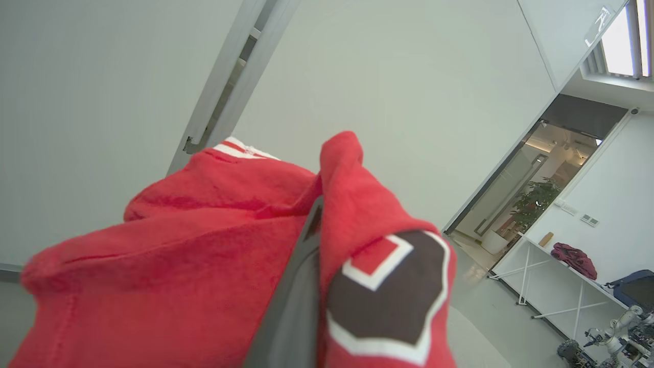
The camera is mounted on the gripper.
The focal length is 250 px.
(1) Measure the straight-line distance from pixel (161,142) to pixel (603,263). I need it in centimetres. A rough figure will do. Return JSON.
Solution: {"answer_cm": 409}
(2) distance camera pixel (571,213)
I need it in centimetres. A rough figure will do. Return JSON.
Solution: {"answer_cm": 299}
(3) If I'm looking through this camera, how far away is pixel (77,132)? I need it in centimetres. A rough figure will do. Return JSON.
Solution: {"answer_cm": 45}
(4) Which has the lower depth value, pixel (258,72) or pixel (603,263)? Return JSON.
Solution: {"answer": "pixel (258,72)"}
